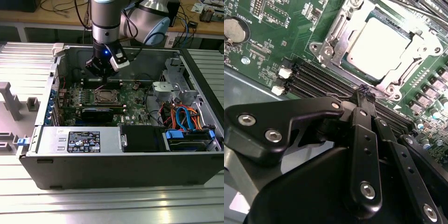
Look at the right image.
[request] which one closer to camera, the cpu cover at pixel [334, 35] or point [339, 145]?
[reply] Point [339, 145]
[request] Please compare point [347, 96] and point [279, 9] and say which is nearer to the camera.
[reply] Point [279, 9]
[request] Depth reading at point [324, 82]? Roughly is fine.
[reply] Approx. 19 centimetres
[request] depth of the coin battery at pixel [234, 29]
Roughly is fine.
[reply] Approx. 16 centimetres
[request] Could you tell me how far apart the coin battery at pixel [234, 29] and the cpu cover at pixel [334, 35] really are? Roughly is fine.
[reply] Approx. 9 centimetres
